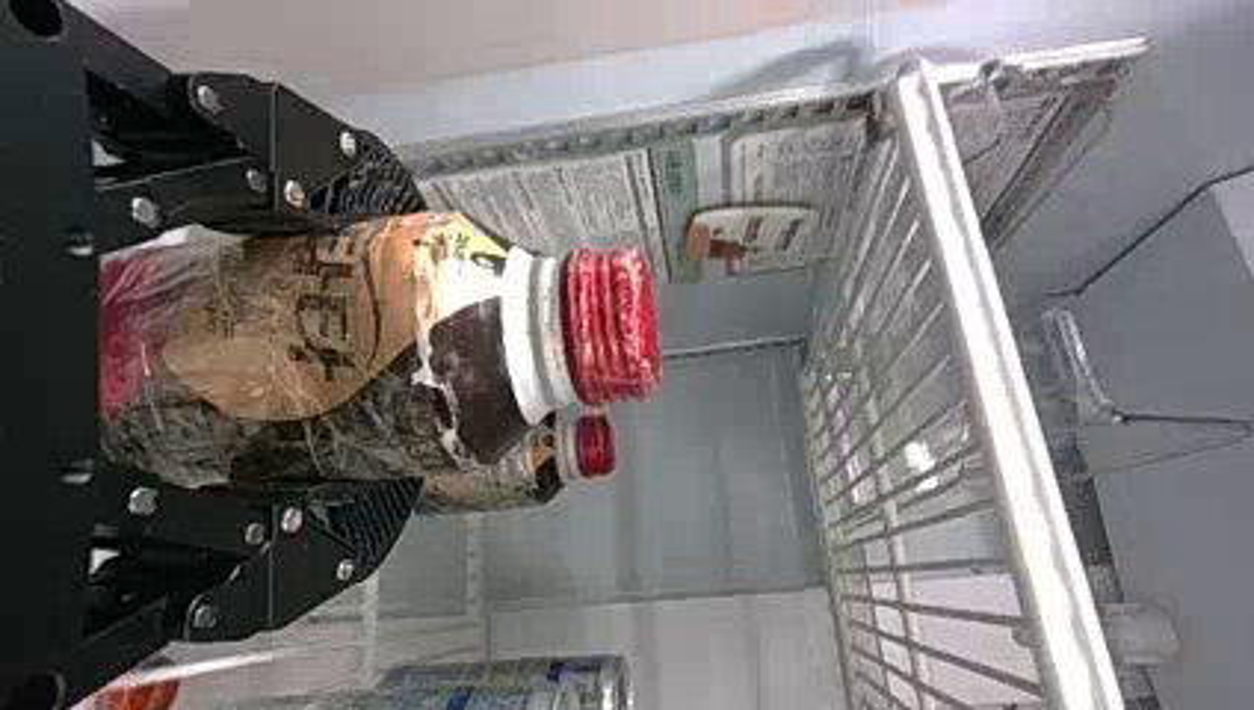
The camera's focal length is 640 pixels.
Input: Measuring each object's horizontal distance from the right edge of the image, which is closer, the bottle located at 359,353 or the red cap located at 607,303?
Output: The red cap.
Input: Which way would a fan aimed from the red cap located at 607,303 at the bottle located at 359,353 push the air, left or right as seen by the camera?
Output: Left.
